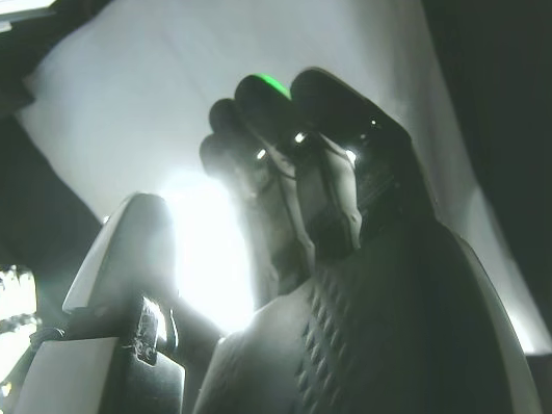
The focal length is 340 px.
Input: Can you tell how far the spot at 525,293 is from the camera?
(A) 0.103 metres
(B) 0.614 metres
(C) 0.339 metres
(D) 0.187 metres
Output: B
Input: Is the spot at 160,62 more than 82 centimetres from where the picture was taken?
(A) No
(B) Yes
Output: A
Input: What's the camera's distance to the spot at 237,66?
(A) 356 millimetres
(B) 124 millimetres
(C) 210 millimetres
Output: A
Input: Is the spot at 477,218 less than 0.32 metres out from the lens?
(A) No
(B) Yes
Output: A
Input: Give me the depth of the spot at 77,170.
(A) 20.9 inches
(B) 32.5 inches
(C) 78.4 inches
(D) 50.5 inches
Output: A
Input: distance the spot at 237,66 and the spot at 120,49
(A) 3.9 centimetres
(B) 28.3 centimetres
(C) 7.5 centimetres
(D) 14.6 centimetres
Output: D
